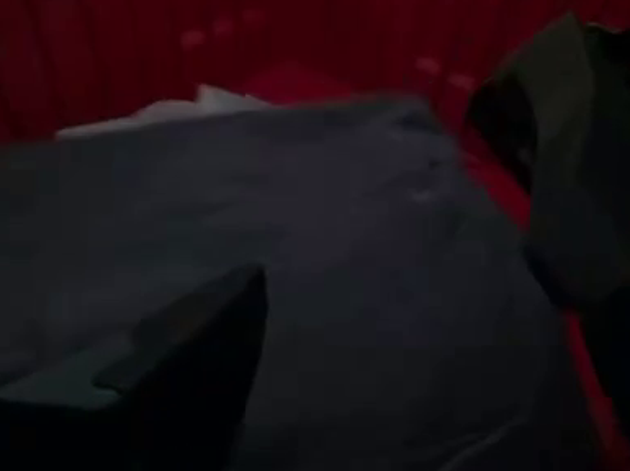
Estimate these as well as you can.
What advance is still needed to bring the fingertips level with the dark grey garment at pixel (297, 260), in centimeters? 11.3 centimeters
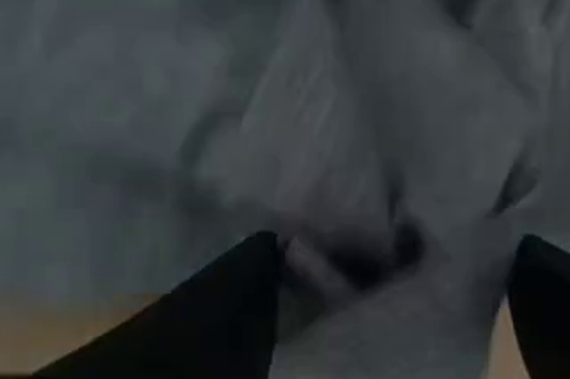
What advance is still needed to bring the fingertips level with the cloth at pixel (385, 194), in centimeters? 1.3 centimeters
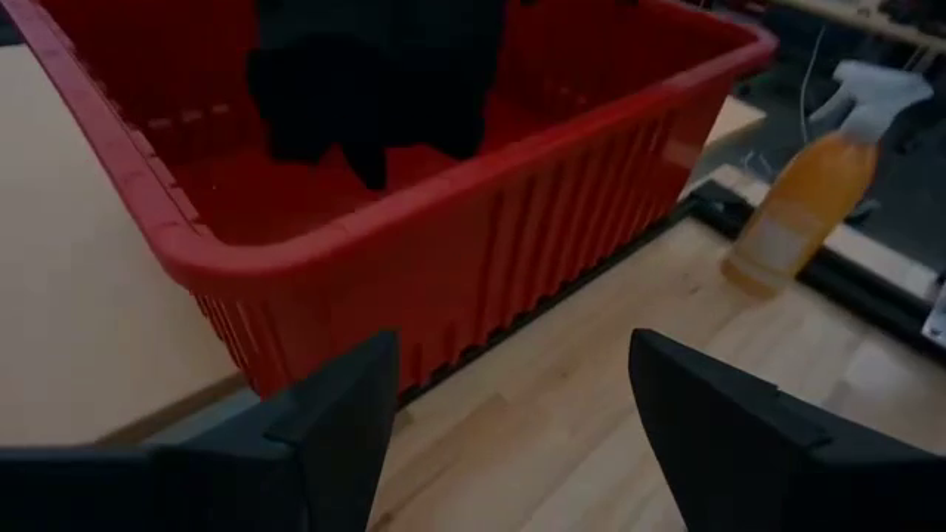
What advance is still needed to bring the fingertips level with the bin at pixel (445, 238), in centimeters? 16.7 centimeters
